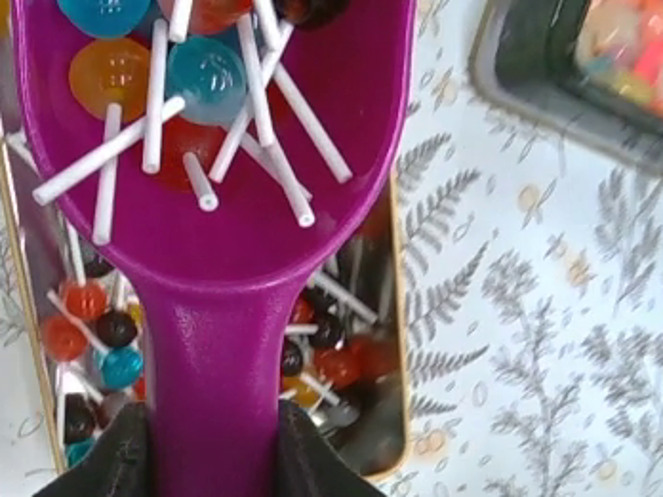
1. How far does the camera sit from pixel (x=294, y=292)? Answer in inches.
That's 4.6 in.
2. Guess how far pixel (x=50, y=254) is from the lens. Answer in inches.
The depth is 9.3 in.
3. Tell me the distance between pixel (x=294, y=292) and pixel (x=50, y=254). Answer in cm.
roughly 14.7 cm
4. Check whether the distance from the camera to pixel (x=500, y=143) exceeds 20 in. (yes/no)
No
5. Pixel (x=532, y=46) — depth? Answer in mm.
Its depth is about 269 mm.
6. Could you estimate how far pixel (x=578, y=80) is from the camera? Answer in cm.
Estimated at 26.0 cm.
